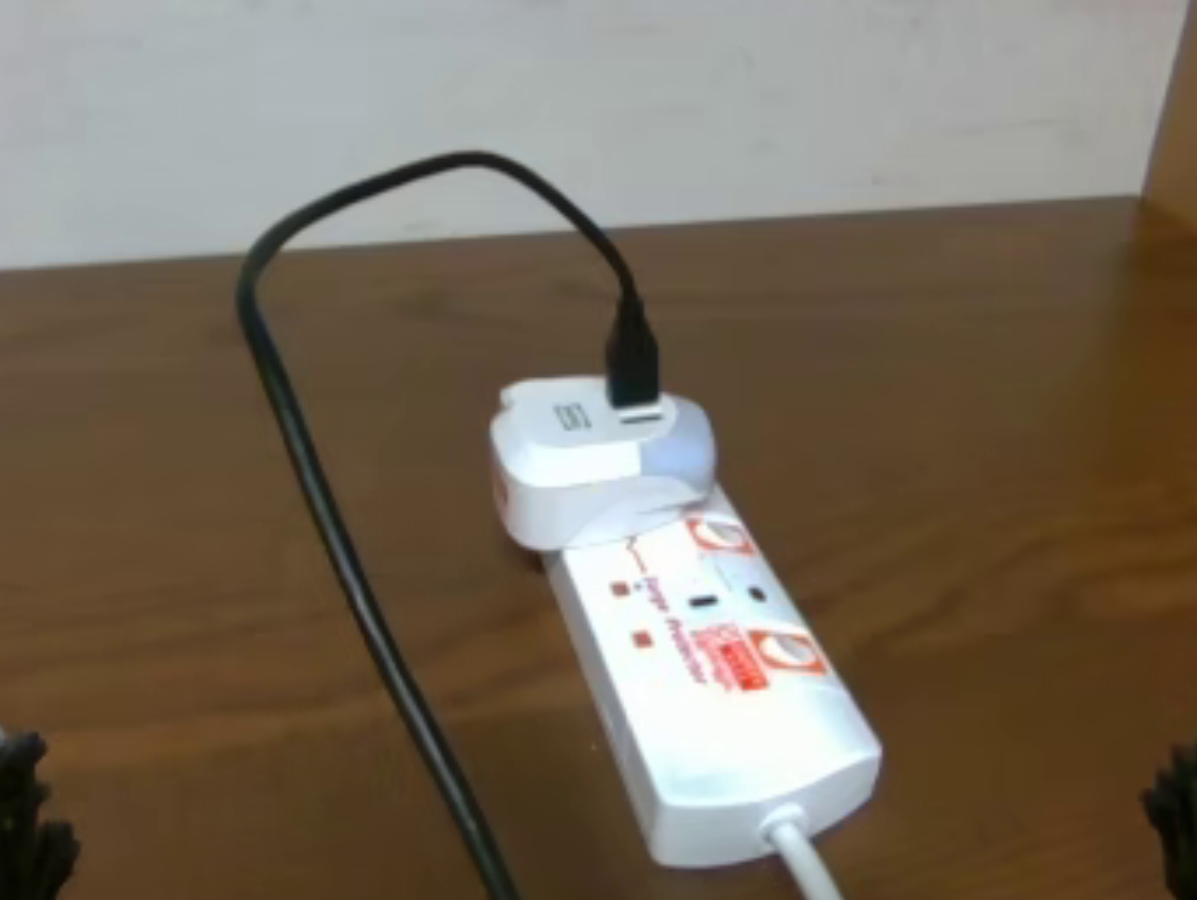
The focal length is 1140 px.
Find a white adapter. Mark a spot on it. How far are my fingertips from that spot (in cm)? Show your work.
Where the fingertips would meet: pixel (578, 836), depth ~ 9.5 cm
White adapter: pixel (596, 464), depth ~ 34.9 cm
Ahead = object depth - fingertip depth = 34.9 - 9.5 = 25.4 cm
Right of the fingertips ~ 0.5 cm
Down from the fingertips ~ -2.1 cm
Straight-line distance = sqrt(ahead**2 + right**2 + down**2) = sqrt(25.4**2 + 0.5**2 + (-2.1)**2) = 25.5 cm
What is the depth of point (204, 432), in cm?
45.3
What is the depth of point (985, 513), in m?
0.42
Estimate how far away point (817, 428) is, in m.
0.47
